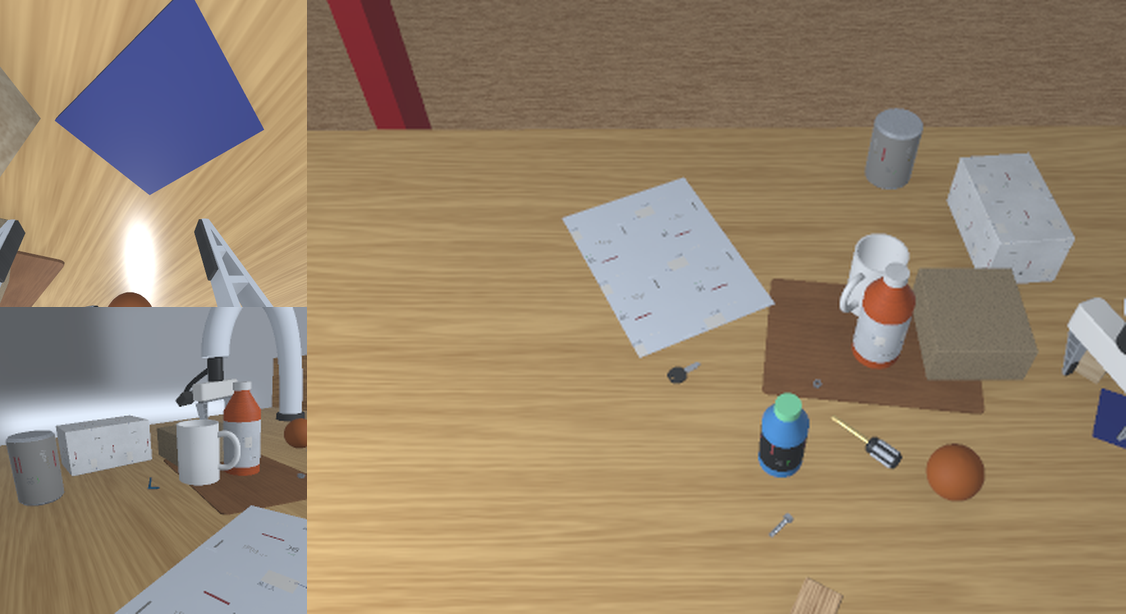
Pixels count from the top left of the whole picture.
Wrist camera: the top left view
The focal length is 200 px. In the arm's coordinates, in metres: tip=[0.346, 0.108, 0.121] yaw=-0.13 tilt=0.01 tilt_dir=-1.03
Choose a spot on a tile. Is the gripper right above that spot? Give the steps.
Tile: at (163, 101)
Spot straight below the gripper: (112, 183)
Error right in the image ≈ 0.028 m
Error up in the image ≈ 0.060 m
Image right, in the arm's axes = (cos(yaw), sin(yaw)) = (cos(-0.13), sin(-0.13)) = (0.992, -0.130)
Image up, in the arm's axes = (-sin(yaw), cos(yaw)) = (0.130, 0.992)
Move = error right × image right + error up × image up = 0.028 × (0.992, -0.130) + 0.060 × (0.130, 0.992) = (0.036, 0.056) m
Target = tip + move = (0.346, 0.108) + (0.036, 0.056) = (0.382, 0.164) m
Length of the move = √(0.036² + 0.056²) = 0.067 m
Lined up (within 0.02 m)? 0.067 ≥ 0.02, so no
